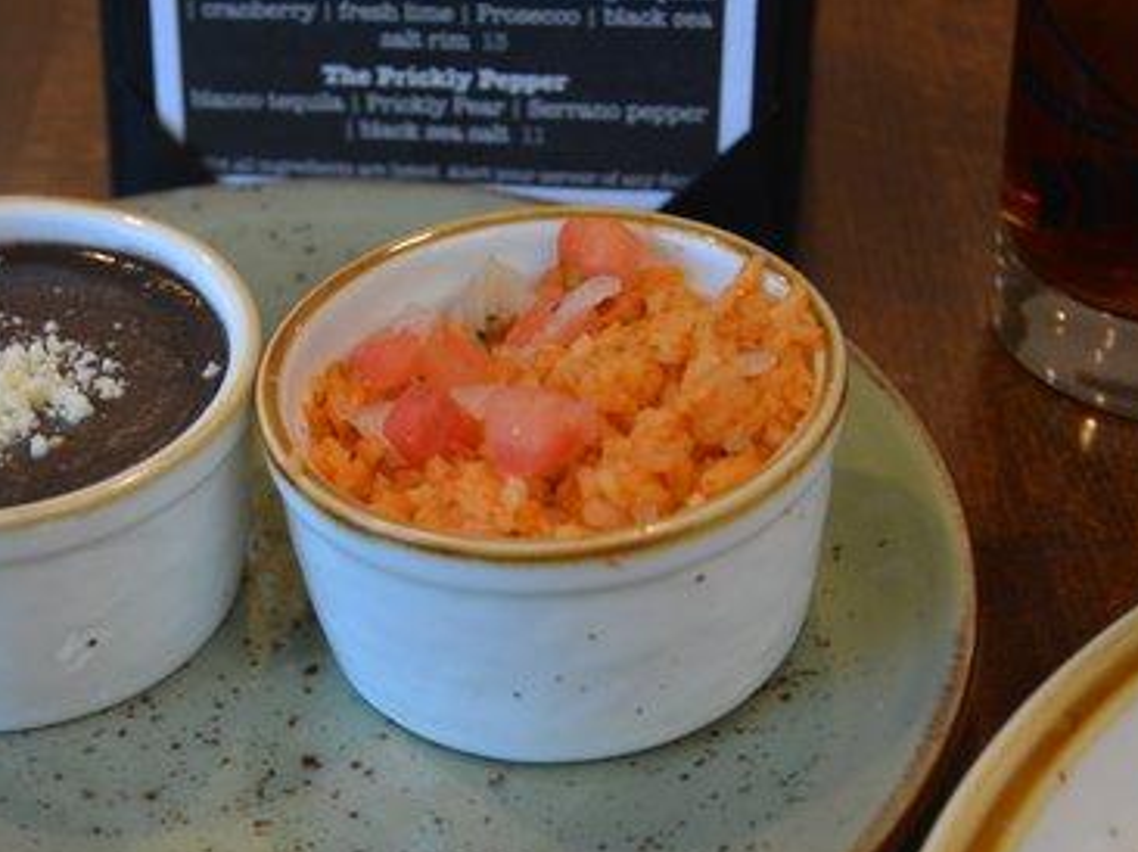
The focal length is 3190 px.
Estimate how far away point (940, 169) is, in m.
0.640
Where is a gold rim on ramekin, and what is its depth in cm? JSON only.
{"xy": [586, 542], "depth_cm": 45.9}
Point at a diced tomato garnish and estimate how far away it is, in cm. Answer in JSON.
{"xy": [536, 430], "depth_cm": 47.8}
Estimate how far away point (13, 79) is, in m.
0.698
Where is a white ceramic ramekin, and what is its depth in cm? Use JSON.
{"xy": [545, 601], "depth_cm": 46.6}
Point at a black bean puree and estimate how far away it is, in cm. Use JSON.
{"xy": [29, 290], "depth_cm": 54.3}
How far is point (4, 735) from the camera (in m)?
0.506
